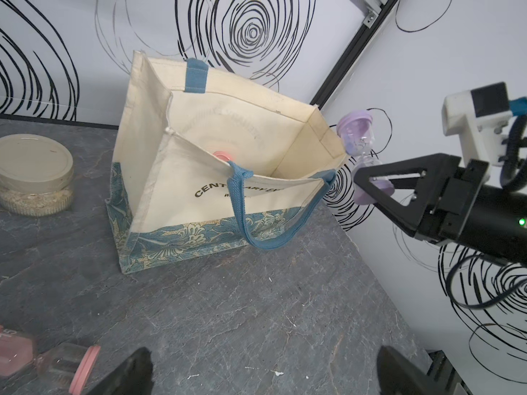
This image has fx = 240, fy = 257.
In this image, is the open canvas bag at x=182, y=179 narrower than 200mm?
no
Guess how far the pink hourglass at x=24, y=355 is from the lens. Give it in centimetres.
24cm
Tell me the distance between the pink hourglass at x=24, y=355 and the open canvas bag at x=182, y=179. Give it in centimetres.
22cm
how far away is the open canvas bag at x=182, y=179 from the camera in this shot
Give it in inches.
11in
